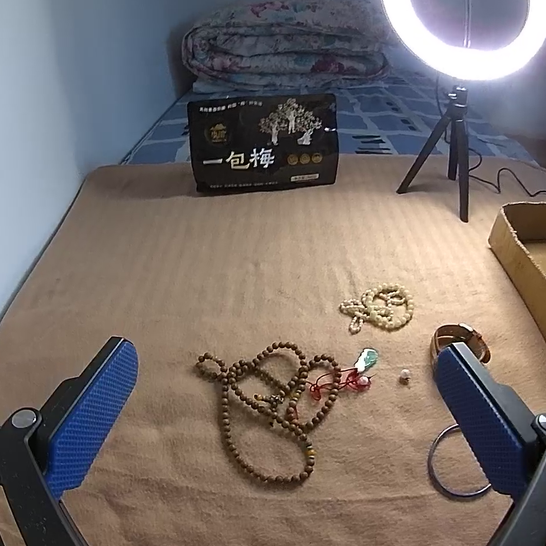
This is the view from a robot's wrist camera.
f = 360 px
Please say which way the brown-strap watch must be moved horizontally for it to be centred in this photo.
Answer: left
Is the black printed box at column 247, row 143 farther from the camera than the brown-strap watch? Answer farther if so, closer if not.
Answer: farther
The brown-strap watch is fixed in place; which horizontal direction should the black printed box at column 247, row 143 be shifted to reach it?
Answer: right
